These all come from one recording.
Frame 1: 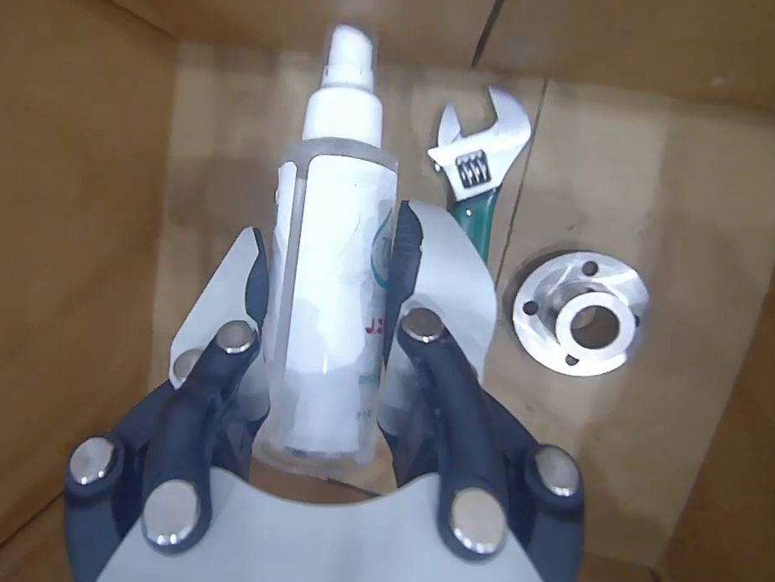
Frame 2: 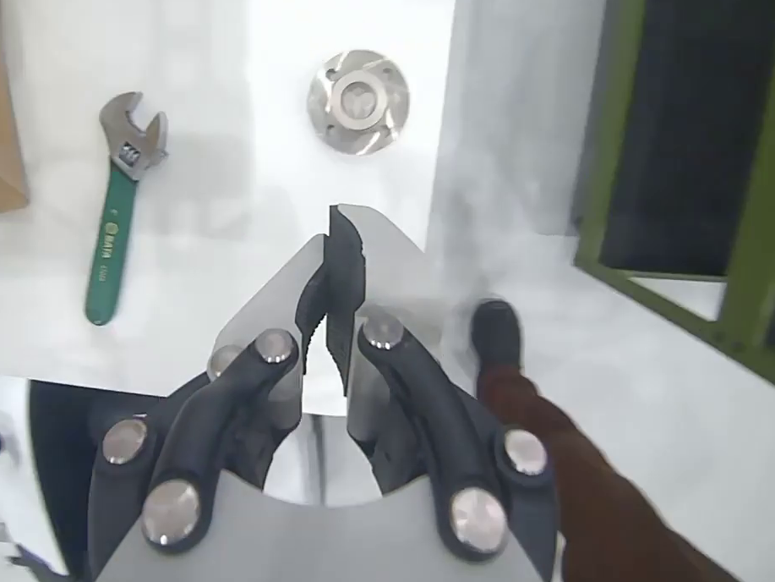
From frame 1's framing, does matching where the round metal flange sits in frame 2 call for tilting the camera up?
no
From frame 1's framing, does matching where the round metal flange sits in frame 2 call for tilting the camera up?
no
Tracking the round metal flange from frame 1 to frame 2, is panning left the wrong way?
no
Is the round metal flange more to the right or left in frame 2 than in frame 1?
left
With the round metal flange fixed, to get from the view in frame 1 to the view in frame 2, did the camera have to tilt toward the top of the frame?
no
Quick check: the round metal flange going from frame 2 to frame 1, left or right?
right
